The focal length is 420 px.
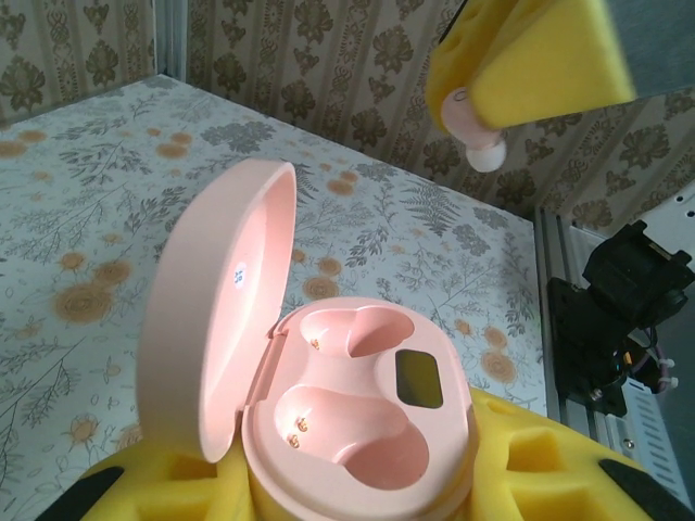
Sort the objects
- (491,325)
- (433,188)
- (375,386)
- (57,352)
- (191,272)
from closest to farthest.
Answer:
(191,272), (375,386), (57,352), (491,325), (433,188)

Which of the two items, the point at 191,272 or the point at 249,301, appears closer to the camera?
the point at 191,272

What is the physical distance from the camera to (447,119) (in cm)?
13.3

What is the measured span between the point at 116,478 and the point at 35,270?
0.406 m

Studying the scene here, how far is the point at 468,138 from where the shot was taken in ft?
0.427

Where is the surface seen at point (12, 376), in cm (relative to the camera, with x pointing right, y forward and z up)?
(-24.7, 30.5, -8.4)

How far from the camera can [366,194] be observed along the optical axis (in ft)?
2.063

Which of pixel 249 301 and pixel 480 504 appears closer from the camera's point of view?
pixel 480 504

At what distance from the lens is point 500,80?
114 mm

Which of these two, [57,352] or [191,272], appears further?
[57,352]

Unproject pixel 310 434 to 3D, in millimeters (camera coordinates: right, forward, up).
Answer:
(-7, 72, -29)

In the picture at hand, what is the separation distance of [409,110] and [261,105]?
0.942ft

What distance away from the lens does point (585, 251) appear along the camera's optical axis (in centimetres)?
67.6

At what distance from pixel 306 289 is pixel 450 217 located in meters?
0.293

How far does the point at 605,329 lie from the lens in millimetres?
459

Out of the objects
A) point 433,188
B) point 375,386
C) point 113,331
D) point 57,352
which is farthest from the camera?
point 433,188

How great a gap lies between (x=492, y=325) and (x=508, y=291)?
0.257 feet

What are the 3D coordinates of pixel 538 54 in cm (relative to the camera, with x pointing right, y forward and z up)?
(4.8, 10.8, 5.3)

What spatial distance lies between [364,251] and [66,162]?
0.373m

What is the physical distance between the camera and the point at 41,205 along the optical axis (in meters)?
0.438

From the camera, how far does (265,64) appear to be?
2.484 ft

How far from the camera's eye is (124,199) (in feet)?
1.574

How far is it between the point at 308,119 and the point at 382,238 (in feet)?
1.158
